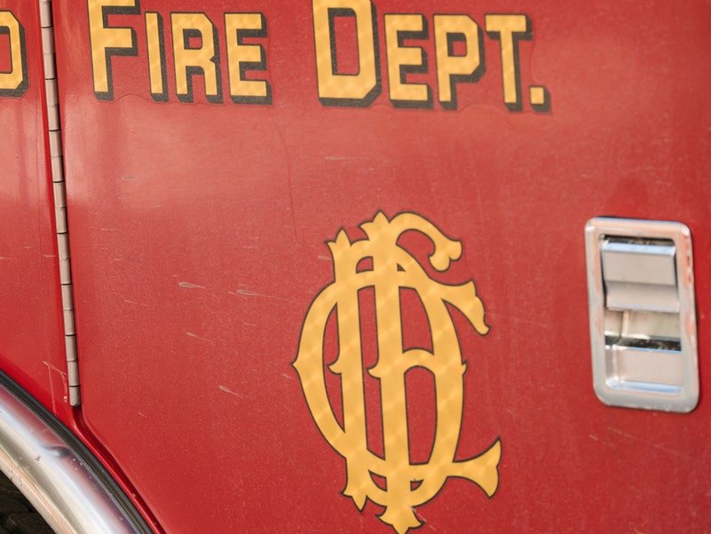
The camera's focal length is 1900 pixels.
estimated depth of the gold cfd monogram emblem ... 1.46 meters
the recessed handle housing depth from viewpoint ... 1.36 meters
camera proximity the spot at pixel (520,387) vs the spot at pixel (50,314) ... The spot at pixel (520,387)
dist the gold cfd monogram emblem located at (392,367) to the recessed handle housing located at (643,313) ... 0.20 meters
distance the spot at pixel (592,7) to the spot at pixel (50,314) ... 0.55 meters
